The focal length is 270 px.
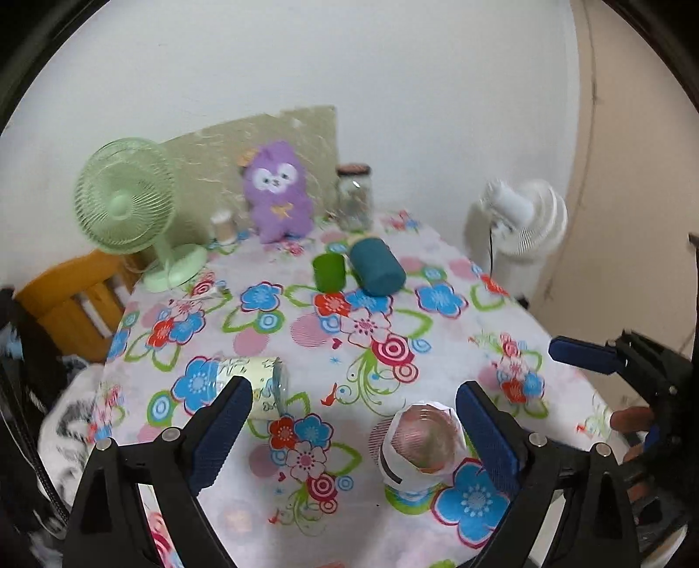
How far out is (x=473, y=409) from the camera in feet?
0.304

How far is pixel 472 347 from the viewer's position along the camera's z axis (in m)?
0.323

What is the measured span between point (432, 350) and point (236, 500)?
0.934 feet

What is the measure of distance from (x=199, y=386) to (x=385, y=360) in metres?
0.242

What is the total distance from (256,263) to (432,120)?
23.36 inches

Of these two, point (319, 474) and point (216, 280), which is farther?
point (216, 280)

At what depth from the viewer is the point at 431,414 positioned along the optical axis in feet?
0.634

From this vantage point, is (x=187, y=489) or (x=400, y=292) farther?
(x=400, y=292)

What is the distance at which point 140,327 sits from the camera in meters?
0.379

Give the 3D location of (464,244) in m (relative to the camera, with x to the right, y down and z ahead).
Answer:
(0.408, -0.219, 0.899)

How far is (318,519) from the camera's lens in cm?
18.4

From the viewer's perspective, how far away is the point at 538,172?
0.794 meters

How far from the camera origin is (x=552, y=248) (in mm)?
588

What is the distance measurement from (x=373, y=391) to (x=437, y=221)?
679 mm

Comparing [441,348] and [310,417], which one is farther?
[441,348]

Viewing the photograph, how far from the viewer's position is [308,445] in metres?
0.243

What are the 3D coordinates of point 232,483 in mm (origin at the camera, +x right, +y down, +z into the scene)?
(-121, 180, 207)

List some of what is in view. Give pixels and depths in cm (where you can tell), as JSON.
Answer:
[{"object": "teal cup", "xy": [378, 267], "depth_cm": 38.4}, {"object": "patterned cup", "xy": [262, 385], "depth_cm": 23.3}, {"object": "green cup", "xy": [329, 271], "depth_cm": 39.5}, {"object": "green fan", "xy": [127, 197]}, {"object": "jar", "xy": [355, 197], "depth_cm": 52.5}, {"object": "desk", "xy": [280, 332], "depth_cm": 36.1}]
